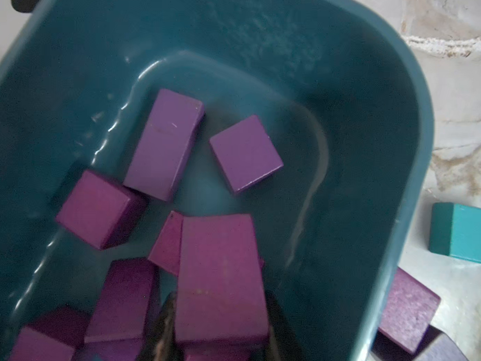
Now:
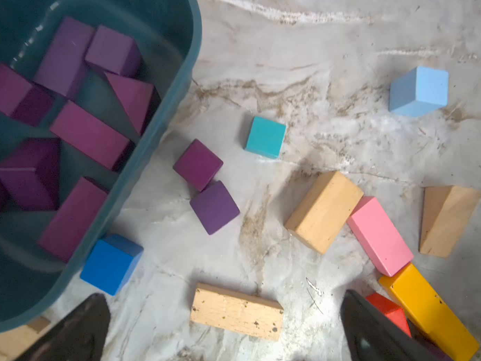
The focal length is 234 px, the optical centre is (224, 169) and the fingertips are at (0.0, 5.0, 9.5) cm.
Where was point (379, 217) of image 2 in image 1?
out of view
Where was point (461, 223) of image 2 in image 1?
out of view
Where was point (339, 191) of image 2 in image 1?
out of view
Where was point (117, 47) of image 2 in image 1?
[254, 138]
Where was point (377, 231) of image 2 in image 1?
out of view
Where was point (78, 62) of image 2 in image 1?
[182, 152]
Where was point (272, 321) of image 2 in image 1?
out of view
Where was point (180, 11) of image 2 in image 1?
[345, 70]
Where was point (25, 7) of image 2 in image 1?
[109, 84]
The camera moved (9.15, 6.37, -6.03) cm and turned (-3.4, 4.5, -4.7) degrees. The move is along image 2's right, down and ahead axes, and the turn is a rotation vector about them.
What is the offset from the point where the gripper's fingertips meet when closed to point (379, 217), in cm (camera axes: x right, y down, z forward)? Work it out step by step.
Match in image 1: out of view, so can't triangulate
Depth by eye ≈ 20.2 cm
Right of the camera ≈ 13.4 cm
Down from the camera ≈ 3.8 cm
From the fingertips = (right, down, depth) − fingertips = (13.4, 3.8, 20.2) − (0.0, 5.0, 9.5) = (13.4, -1.2, 10.7) cm
Would the fingertips close on that exact spot? no
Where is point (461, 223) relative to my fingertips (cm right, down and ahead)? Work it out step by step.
Match in image 1: out of view, so can't triangulate
Depth by eye ≈ 20.7 cm
Right of the camera ≈ 21.1 cm
Down from the camera ≈ 4.4 cm
From the fingertips = (right, down, depth) − fingertips = (21.1, 4.4, 20.7) − (0.0, 5.0, 9.5) = (21.1, -0.6, 11.2) cm
Would the fingertips close on that exact spot? no
